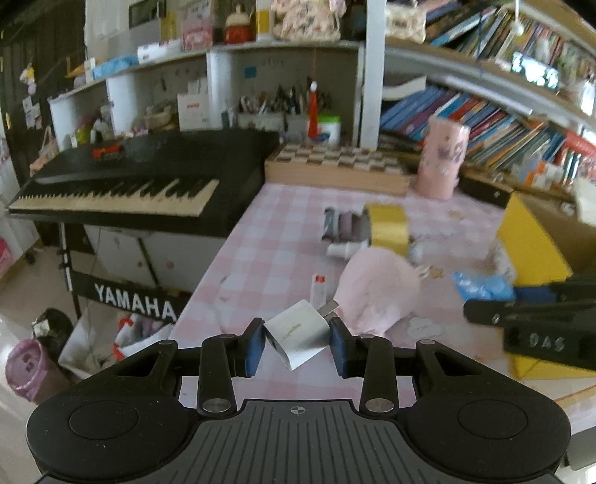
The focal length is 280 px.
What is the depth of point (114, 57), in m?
0.702
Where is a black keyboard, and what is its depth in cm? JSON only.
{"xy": [123, 186], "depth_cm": 52.6}
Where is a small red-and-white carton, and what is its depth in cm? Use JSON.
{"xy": [319, 289], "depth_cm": 32.2}
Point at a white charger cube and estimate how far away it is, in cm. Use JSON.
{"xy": [298, 331], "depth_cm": 13.6}
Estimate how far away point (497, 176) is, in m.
0.519
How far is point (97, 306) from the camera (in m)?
0.978
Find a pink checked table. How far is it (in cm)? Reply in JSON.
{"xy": [283, 238], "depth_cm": 40.0}
